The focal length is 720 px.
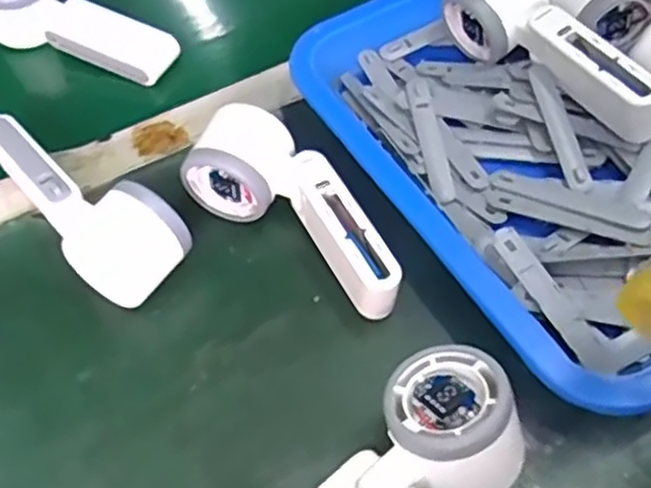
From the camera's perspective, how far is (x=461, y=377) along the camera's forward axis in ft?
1.11

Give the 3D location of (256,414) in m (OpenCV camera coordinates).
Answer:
(-0.038, 0.093, 0.391)

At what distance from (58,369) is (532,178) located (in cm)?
30.6

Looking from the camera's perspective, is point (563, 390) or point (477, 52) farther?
point (477, 52)

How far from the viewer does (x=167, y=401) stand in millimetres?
396

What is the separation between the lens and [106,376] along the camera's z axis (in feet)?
1.33

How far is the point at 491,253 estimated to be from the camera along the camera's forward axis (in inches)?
15.99

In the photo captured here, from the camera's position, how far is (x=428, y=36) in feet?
1.73

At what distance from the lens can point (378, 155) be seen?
434 mm

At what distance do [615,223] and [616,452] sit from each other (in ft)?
0.42

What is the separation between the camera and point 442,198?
451mm

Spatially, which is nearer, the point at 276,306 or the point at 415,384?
the point at 415,384

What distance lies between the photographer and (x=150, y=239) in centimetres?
42.3

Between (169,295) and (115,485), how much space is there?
115mm

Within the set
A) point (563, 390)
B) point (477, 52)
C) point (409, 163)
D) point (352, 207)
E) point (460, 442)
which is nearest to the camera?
point (460, 442)

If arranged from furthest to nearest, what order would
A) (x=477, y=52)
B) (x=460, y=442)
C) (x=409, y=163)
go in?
1. (x=477, y=52)
2. (x=409, y=163)
3. (x=460, y=442)

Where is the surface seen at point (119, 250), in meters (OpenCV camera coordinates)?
(-0.122, 0.004, 0.421)

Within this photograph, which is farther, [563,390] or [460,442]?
[563,390]

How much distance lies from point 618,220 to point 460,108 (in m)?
0.13

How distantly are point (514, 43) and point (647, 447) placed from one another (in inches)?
10.59

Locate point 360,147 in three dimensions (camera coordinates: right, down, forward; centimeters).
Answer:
(2.2, -6.0, 44.1)

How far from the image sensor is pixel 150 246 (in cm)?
42.3

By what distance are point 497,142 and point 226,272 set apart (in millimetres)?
195
